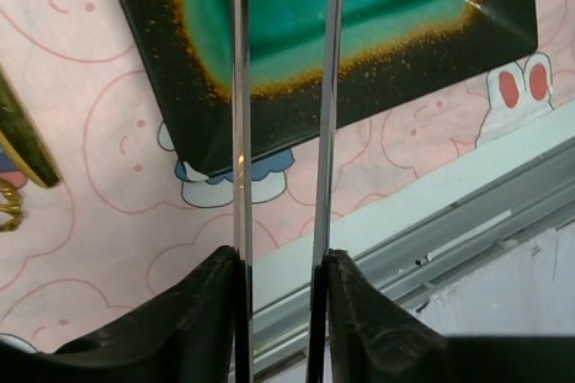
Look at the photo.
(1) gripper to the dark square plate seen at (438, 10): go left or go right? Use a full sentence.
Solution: In the photo, the dark square plate seen at (438, 10) is found to the right of the gripper.
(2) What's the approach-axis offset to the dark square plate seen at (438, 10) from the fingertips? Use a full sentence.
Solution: The along-axis distance from the fingertips to the dark square plate seen at (438, 10) works out to 0.157 metres.
